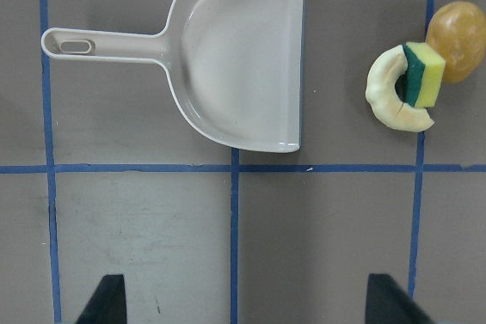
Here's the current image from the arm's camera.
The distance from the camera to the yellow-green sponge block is 0.448 m.
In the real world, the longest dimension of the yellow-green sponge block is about 0.076 m.
